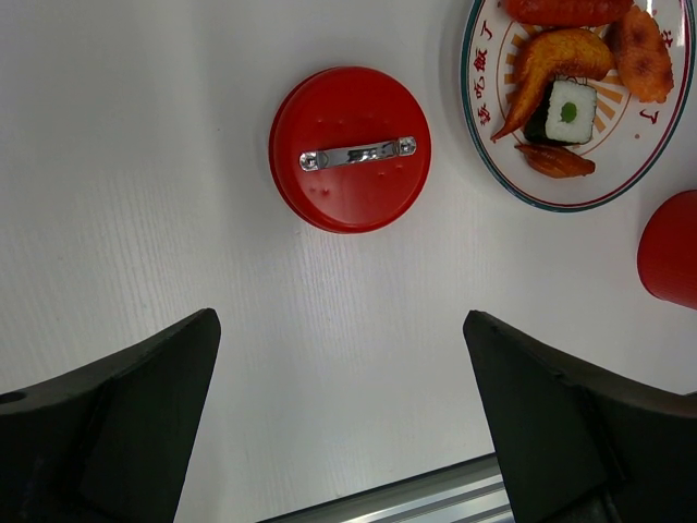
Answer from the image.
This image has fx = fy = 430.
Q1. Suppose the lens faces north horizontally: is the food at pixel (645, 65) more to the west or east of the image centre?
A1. east

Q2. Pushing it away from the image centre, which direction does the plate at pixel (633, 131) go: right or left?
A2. right

